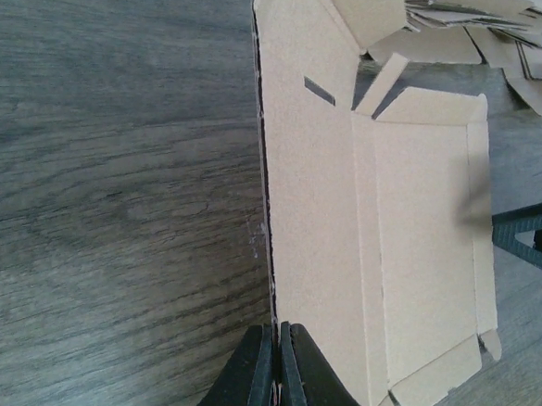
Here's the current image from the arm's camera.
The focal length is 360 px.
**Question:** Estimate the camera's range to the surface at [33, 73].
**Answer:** It's 19.0 cm away.

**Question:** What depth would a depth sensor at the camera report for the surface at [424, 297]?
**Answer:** It's about 28.7 cm away.

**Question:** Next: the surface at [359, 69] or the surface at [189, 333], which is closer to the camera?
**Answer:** The surface at [189, 333].

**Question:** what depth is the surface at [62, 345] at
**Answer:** It's roughly 17.6 cm from the lens.

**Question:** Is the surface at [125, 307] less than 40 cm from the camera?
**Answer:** Yes.

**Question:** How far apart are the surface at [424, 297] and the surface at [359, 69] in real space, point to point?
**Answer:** That's roughly 18.6 cm.

